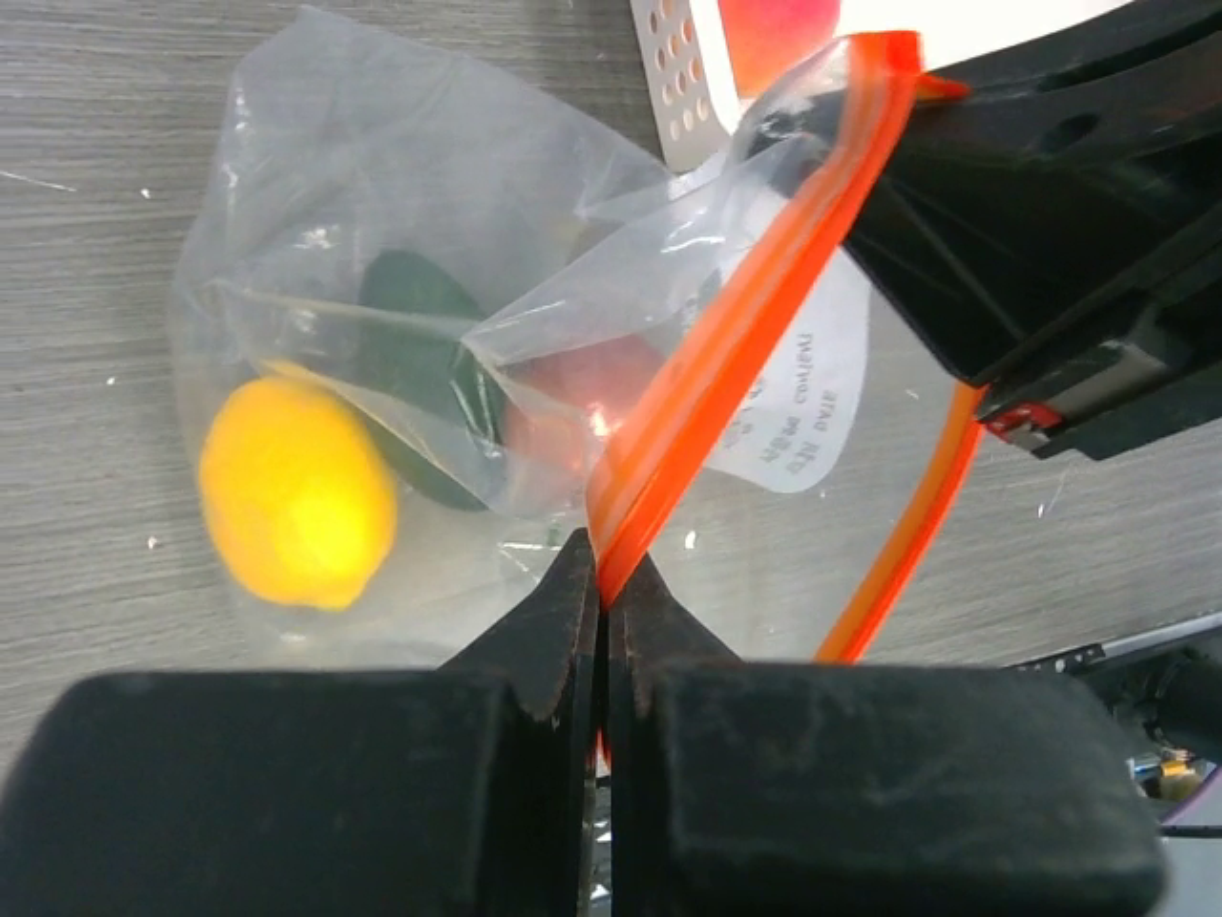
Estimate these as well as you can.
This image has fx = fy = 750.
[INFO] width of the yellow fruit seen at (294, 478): 0.068 m
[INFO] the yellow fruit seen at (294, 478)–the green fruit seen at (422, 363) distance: 0.074 m
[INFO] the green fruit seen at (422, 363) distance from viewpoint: 0.307 m
